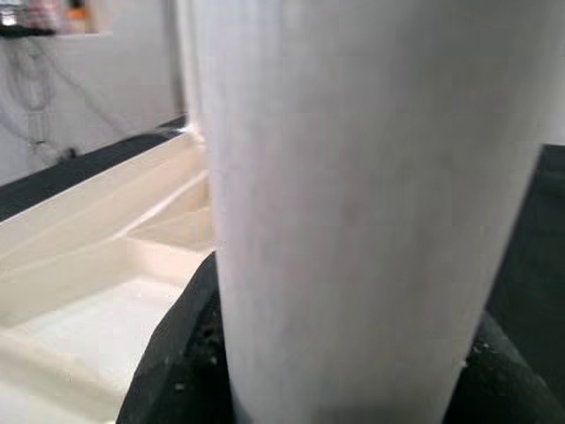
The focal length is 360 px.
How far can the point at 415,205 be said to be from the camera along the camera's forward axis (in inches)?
1.83

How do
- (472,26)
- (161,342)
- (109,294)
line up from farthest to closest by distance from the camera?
(109,294), (161,342), (472,26)

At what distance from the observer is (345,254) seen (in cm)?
5.0

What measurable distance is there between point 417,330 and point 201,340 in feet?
0.121

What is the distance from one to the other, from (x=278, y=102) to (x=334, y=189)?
0.043 feet

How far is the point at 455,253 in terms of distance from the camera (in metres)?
0.052

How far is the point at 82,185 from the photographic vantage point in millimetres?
364

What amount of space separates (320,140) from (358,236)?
0.046 ft

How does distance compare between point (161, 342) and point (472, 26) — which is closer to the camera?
point (472, 26)

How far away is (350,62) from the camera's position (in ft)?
0.131

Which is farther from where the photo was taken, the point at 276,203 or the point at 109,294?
the point at 109,294

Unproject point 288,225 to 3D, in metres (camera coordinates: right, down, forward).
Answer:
(0.001, 0.002, 0.051)

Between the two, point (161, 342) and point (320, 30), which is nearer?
point (320, 30)

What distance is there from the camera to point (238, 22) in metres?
0.043

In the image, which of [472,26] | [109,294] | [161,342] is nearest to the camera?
[472,26]

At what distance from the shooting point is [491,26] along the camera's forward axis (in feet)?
0.125

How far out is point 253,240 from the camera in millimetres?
55

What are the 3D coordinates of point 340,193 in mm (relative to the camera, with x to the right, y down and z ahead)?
(8, -2, 47)

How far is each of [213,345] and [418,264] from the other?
38 millimetres

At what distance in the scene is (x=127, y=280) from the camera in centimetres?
27.9

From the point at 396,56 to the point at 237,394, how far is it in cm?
6.0

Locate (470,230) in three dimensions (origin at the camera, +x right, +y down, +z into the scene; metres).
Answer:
(0.027, 0.003, 0.051)
